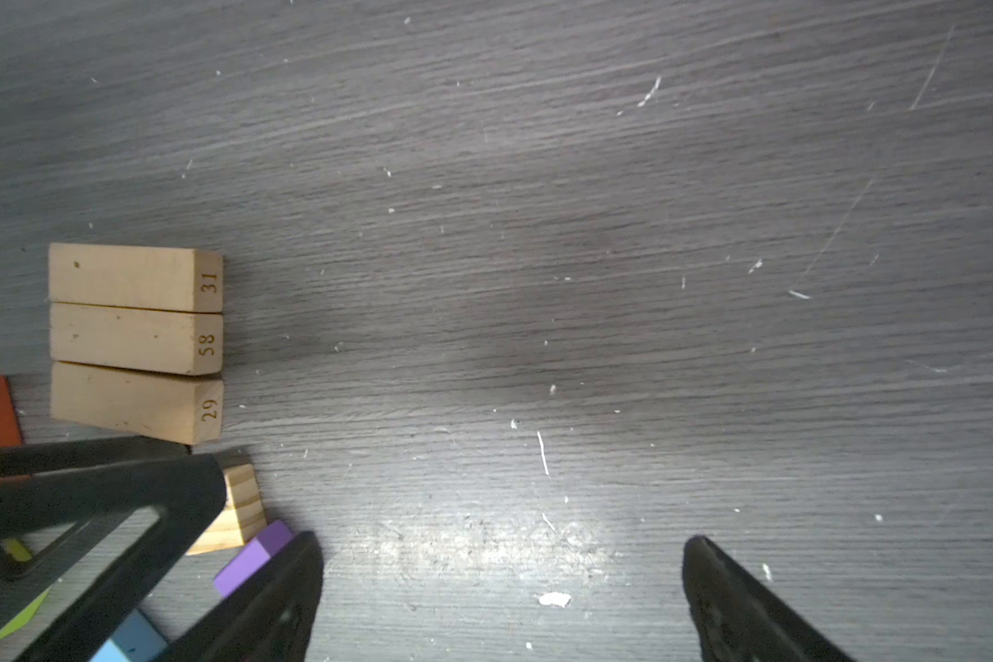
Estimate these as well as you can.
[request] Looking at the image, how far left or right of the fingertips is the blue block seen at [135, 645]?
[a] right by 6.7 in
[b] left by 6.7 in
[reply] b
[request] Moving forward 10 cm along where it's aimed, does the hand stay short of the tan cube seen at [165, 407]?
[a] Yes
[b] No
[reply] b
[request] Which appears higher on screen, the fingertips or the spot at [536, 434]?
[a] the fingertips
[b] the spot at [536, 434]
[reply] b
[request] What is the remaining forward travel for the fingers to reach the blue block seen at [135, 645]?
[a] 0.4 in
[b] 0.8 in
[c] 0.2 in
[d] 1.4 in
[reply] d
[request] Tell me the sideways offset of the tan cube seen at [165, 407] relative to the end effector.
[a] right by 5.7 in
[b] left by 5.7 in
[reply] b
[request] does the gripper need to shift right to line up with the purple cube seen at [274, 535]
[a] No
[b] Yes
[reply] a
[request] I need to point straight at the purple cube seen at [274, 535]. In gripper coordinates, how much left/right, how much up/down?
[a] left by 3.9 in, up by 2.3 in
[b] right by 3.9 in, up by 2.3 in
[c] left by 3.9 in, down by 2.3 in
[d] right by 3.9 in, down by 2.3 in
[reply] c
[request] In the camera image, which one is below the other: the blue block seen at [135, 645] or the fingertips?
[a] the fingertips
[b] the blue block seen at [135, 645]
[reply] b
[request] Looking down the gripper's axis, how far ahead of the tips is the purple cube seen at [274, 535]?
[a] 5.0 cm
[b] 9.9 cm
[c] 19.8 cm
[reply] a
